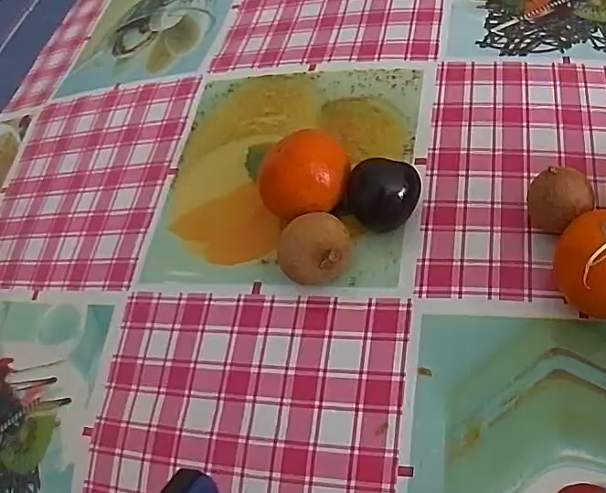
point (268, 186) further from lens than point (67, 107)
no

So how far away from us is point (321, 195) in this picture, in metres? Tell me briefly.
0.205 metres from the camera.

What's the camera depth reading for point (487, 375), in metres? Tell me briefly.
Around 0.175 metres.

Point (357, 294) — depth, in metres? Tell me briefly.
Its depth is about 0.205 metres.

